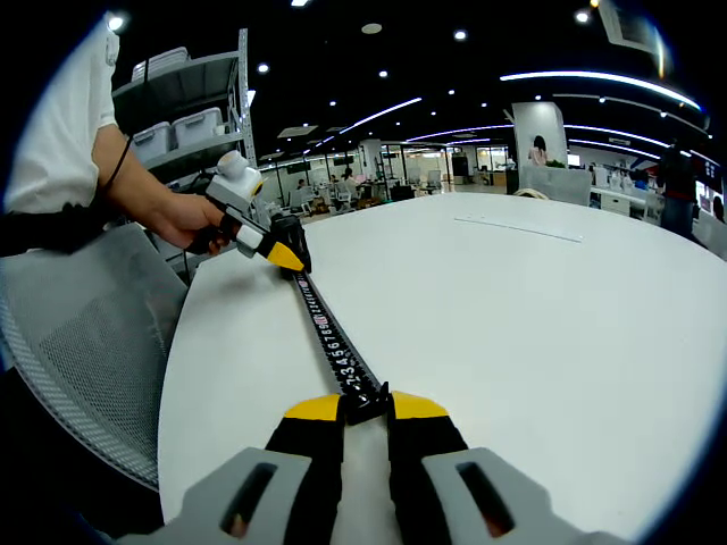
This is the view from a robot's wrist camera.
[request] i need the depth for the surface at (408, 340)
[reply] roughly 176 mm
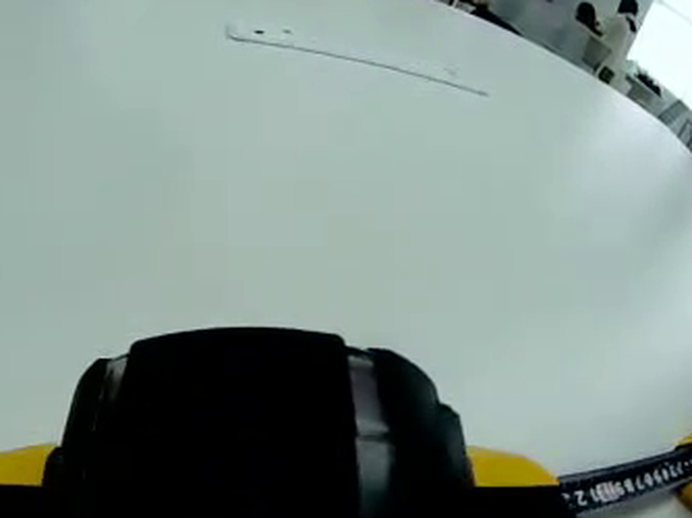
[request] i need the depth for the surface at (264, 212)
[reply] roughly 210 mm
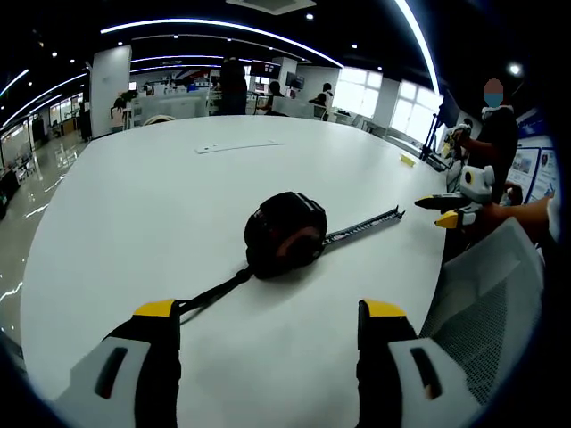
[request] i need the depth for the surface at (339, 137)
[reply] roughly 962 mm
